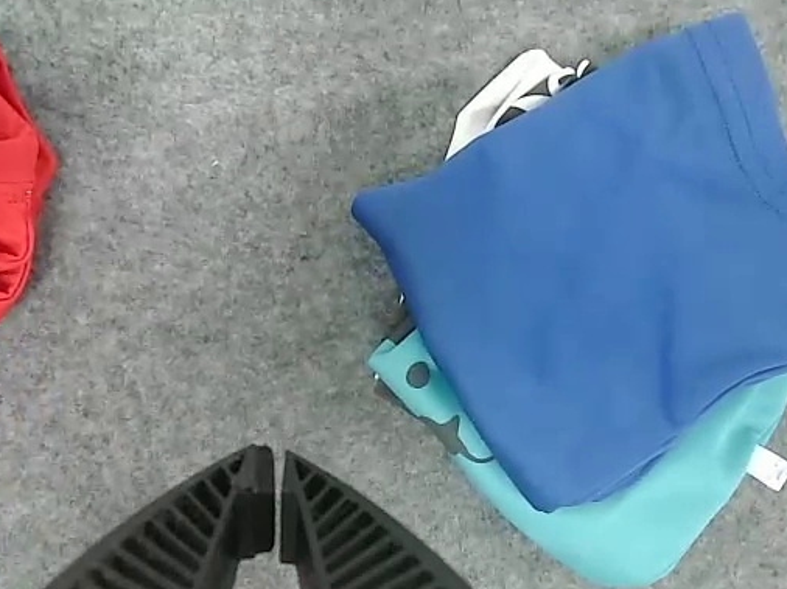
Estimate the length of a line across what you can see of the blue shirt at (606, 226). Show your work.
Physical size ≈ 12.9 cm
Opposite edges: (543, 107), (704, 410)
Size in pixels = √((704 - 543)² + (410 - 107)²) = 343 px
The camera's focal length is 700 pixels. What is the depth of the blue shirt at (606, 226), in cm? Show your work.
Distance from the camera = focal length · physical size / size in pixels = 700 · 12.9 / 343 = 26.3 cm
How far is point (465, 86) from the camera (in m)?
0.321
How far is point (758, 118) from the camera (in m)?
0.268
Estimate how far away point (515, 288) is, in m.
0.262
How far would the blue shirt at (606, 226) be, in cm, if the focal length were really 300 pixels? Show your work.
Distance from the camera = focal length · physical size / size in pixels = 300 · 12.9 / 343 = 11.3 cm
